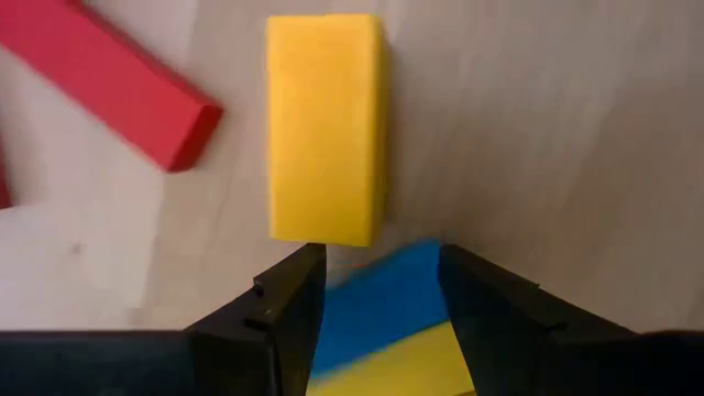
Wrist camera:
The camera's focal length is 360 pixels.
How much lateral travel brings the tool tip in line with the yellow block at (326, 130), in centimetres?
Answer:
I'd say 1.7 cm to the left.
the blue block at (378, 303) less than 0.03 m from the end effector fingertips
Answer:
Yes
